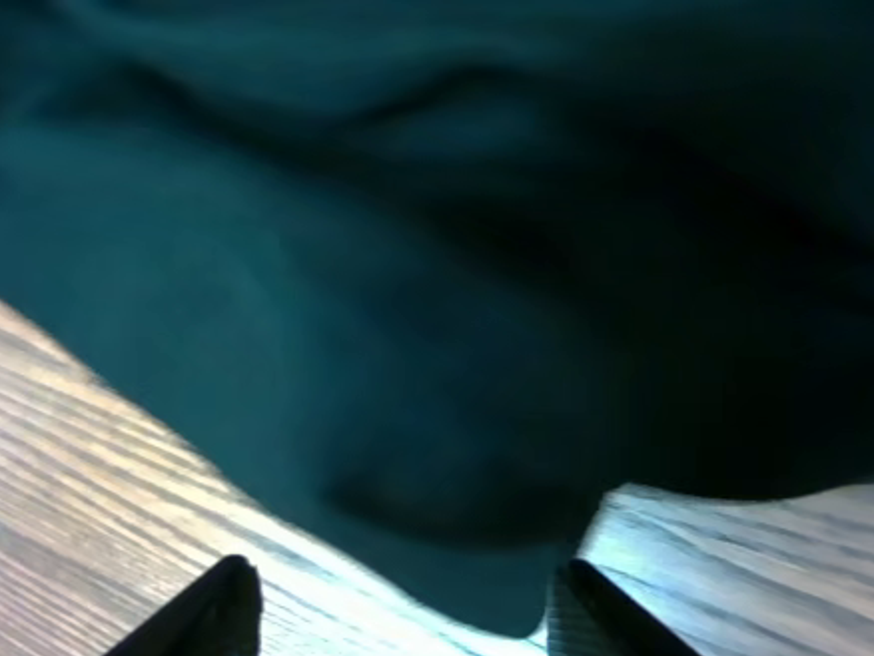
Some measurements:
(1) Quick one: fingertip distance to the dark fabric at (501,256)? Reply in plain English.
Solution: 6.4 centimeters away.
